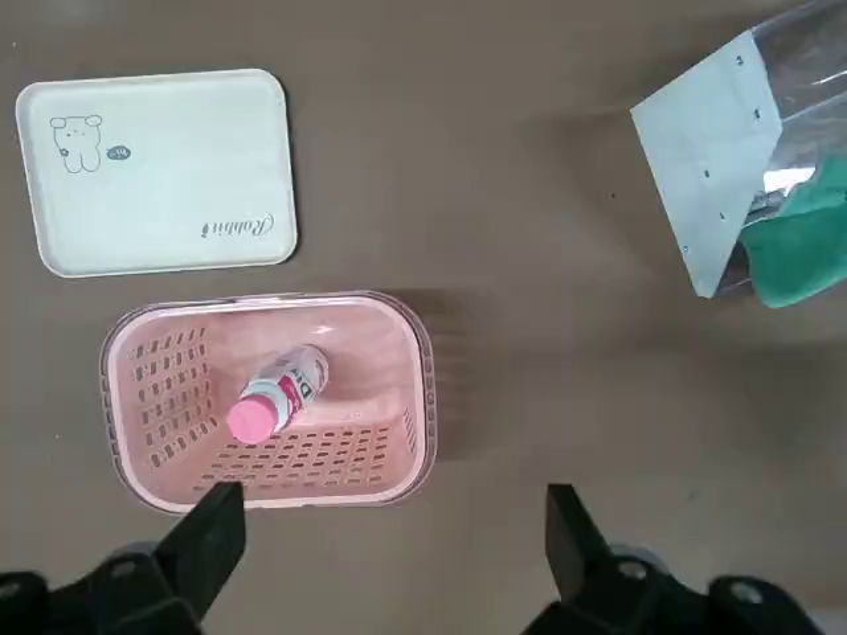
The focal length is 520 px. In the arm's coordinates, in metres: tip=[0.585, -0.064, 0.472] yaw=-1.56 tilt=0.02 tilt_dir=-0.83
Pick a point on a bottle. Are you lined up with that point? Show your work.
Bottle: pixel (286, 384)
Going straight down, the gripper lands at: (417, 344)
Gap right in the picture ≈ -0.123 m
Gap up in the picture ≈ -0.042 m
Picture right, in the arm's axes = (cos(yaw), sin(yaw)) = (cos(-1.56), sin(-1.56)) = (0.011, -1.000)
Picture up, in the arm's axes = (-sin(yaw), cos(yaw)) = (1.000, 0.011)
Move = gap right × picture right + gap up × picture up = -0.123 × (0.011, -1.000) + (-0.042) × (1.000, 0.011) = (-0.043, 0.123) m
New position = tip + move = (0.585, -0.064) + (-0.043, 0.123) = (0.542, 0.059) m
Distance to move = √((-0.043)² + 0.123²) = 0.130 m
Lined up (within 0.02 m)? 0.130 ≥ 0.02, so no
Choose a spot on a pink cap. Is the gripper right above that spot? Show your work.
Pink cap: pixel (252, 420)
Going straight down, the gripper lands at: (417, 344)
Gap right in the picture ≈ -0.140 m
Gap up in the picture ≈ -0.060 m
Picture right, in the arm's axes = (cos(yaw), sin(yaw)) = (cos(-1.56), sin(-1.56)) = (0.011, -1.000)
Picture up, in the arm's axes = (-sin(yaw), cos(yaw)) = (1.000, 0.011)
Move = gap right × picture right + gap up × picture up = -0.140 × (0.011, -1.000) + (-0.060) × (1.000, 0.011) = (-0.062, 0.139) m
New position = tip + move = (0.585, -0.064) + (-0.062, 0.139) = (0.523, 0.075) m
Distance to move = √((-0.062)² + 0.139²) = 0.152 m
Lined up (within 0.02 m)? 0.152 ≥ 0.02, so no
